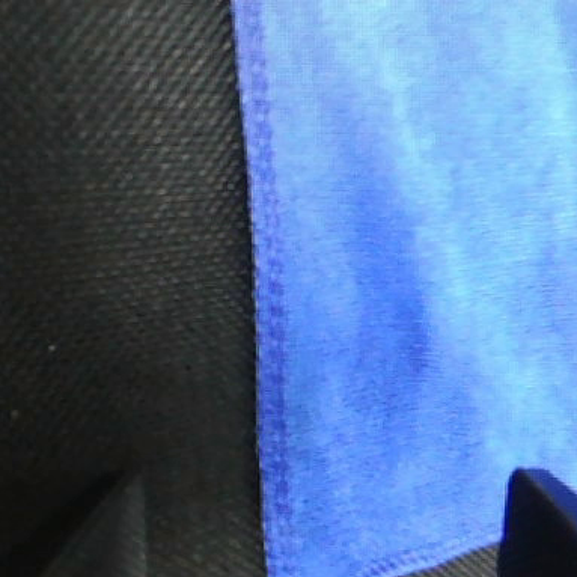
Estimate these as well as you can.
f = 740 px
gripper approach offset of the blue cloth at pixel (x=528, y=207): 0.058m
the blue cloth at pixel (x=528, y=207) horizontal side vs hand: right
